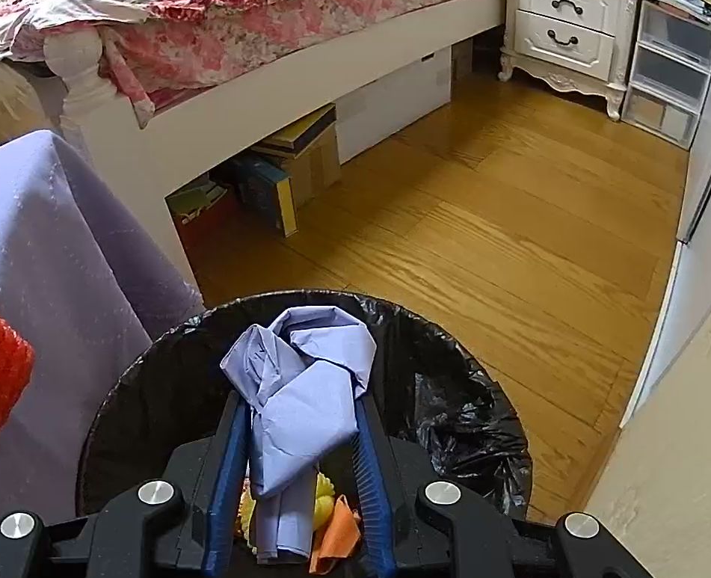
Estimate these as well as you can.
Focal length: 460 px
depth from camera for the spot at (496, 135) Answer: 55.6 inches
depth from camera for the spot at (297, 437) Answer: 4.3 inches
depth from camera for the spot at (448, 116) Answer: 59.4 inches
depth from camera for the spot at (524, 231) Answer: 43.0 inches
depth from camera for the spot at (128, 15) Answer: 21.2 inches
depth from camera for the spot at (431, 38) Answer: 50.7 inches
